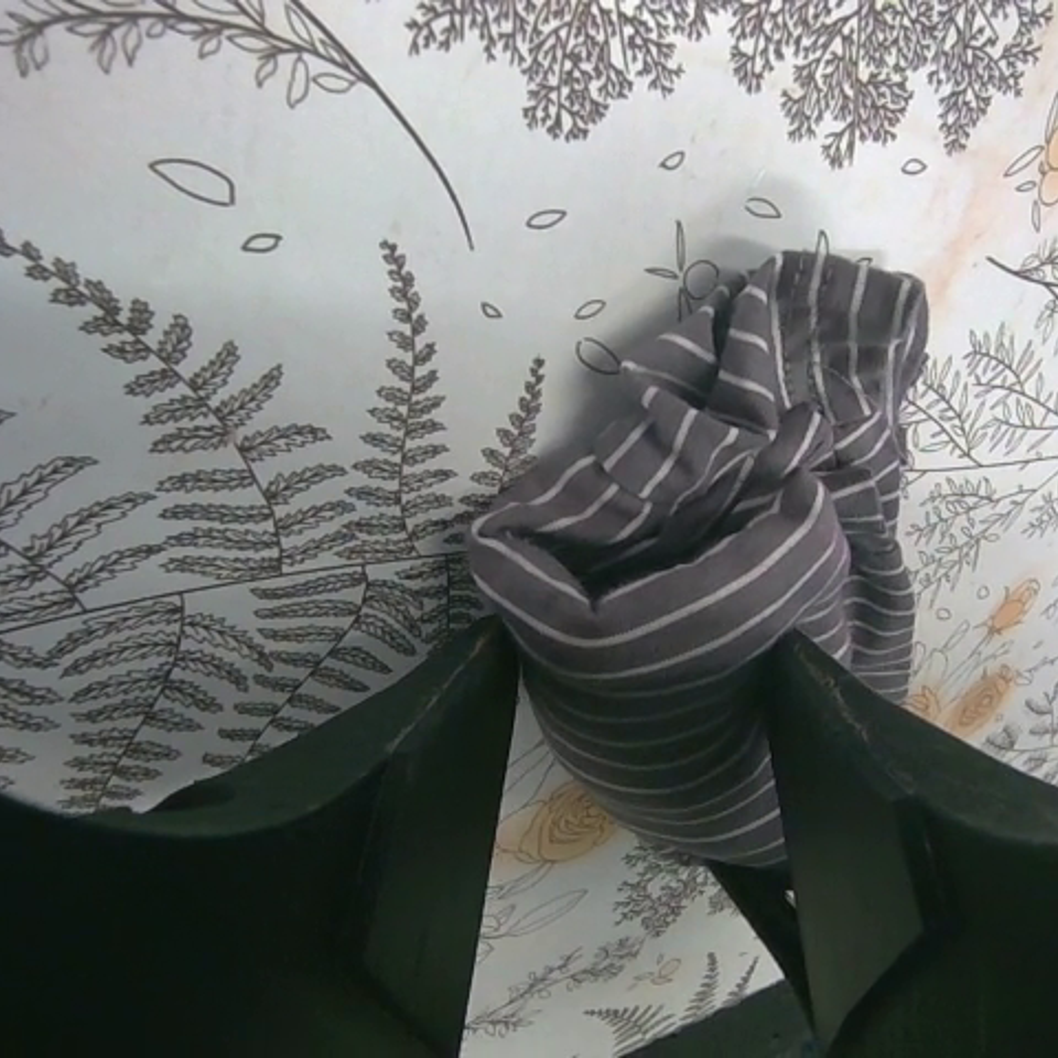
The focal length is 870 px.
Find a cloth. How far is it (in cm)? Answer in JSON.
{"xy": [721, 519], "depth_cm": 13.7}
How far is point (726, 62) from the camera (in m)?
0.122
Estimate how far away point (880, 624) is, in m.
0.172
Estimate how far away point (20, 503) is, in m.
0.102
